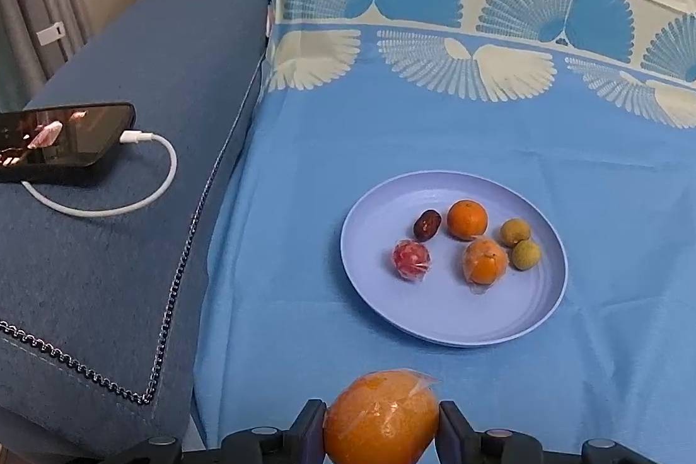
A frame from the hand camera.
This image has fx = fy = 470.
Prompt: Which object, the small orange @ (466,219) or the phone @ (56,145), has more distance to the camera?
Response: the small orange

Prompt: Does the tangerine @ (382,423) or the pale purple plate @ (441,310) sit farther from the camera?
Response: the pale purple plate

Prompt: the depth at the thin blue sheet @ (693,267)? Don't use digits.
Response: four hundred twenty-eight millimetres

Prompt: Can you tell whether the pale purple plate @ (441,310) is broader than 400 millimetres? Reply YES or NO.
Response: NO

